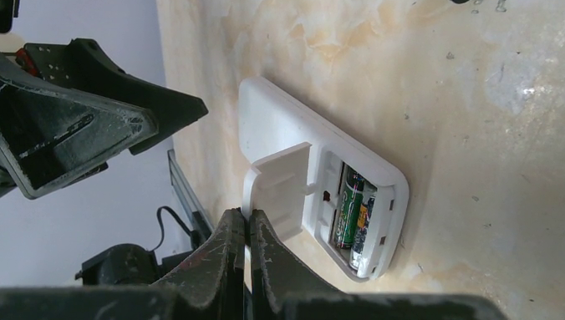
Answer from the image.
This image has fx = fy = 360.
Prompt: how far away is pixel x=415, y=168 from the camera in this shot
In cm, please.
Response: roughly 13.2 cm

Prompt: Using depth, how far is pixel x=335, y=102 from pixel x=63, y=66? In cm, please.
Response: roughly 21.0 cm

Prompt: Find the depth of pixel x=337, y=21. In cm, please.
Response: roughly 15.7 cm

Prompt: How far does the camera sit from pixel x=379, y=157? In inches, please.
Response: roughly 5.6 in

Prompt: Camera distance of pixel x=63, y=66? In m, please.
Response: roughly 0.257 m

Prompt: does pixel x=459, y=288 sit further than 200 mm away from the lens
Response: no

